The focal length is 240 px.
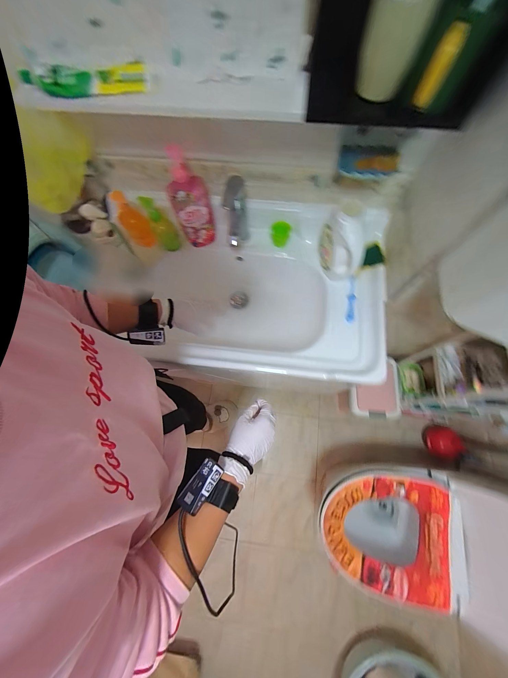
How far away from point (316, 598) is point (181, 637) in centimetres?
60.1

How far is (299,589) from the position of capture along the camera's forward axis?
1082mm

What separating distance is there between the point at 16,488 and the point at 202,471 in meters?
0.221

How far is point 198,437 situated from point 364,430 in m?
0.856

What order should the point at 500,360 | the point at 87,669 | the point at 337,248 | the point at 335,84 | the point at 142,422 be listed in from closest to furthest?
the point at 87,669
the point at 142,422
the point at 335,84
the point at 337,248
the point at 500,360

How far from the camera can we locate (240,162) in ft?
1.964

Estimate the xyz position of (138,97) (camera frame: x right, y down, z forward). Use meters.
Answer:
(-0.191, -0.397, 0.401)

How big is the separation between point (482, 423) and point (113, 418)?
1.440 m

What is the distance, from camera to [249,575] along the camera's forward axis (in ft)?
3.658

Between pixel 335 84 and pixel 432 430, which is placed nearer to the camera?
pixel 335 84

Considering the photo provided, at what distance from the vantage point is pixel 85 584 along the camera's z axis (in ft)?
0.597

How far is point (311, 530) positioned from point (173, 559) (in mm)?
1097

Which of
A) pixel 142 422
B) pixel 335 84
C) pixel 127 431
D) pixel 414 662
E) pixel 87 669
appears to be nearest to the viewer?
pixel 87 669

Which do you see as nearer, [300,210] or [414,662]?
[300,210]

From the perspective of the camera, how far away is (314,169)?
602 mm

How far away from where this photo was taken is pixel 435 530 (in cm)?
79.6

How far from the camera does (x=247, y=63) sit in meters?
0.408

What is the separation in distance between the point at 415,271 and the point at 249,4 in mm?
513

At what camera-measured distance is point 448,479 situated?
85.3 centimetres

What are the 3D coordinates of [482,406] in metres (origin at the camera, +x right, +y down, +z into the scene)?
(0.729, 0.214, 0.776)

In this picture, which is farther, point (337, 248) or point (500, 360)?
point (500, 360)

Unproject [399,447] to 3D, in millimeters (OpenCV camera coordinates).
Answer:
(747, 559, 1249)

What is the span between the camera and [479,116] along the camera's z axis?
379 millimetres
